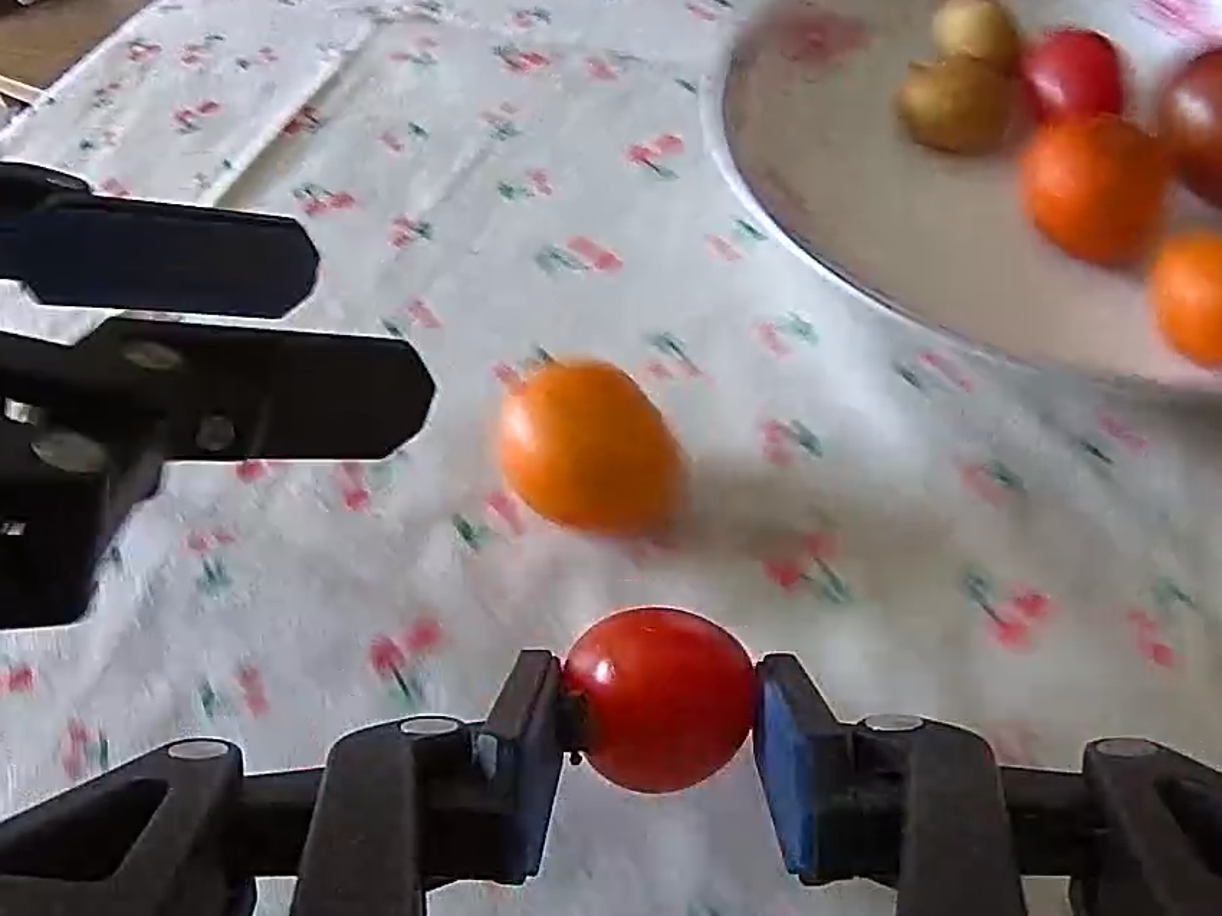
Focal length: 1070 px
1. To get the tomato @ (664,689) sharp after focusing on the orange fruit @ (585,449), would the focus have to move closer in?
Yes.
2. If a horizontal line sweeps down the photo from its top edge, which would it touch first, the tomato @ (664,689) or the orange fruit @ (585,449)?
The orange fruit.
